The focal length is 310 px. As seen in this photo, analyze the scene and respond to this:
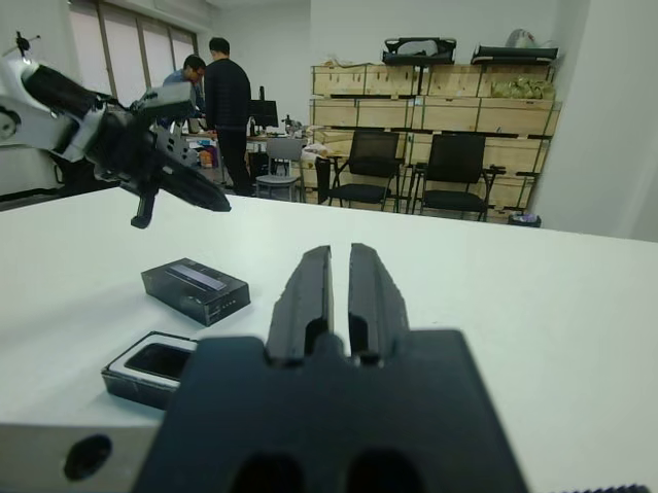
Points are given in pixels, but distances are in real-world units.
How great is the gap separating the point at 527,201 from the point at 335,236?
2.408m

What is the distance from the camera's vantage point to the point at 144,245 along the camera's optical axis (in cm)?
48.9

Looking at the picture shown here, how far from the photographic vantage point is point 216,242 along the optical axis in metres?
0.514

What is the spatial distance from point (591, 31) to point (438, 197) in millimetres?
1313

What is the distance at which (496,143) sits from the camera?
2371mm

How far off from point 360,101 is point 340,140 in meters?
0.377

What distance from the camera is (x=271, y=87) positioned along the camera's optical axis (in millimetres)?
4304

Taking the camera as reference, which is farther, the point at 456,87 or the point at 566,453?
the point at 456,87

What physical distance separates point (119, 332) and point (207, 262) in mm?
162

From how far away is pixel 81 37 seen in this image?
3.612 m

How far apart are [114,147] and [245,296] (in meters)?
0.195

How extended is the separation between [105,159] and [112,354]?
7.42 inches

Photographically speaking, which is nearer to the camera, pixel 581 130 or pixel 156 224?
pixel 156 224

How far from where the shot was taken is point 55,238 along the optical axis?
50.3cm

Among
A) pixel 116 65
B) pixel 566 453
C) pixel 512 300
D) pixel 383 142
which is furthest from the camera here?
pixel 116 65

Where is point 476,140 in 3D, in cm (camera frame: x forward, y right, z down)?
(229.1, 109.8, -78.9)

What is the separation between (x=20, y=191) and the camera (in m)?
2.826

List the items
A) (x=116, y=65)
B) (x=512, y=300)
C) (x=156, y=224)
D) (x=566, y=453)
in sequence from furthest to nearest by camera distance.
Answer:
(x=116, y=65) > (x=156, y=224) > (x=512, y=300) > (x=566, y=453)

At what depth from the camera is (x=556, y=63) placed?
2.192m

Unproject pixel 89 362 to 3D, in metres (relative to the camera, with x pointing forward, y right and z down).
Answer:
(0.257, -0.203, 0.098)

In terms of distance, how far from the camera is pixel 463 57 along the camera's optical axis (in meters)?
2.505

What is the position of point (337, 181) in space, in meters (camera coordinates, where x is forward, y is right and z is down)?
(2.684, 0.073, -0.560)

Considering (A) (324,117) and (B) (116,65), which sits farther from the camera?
(B) (116,65)
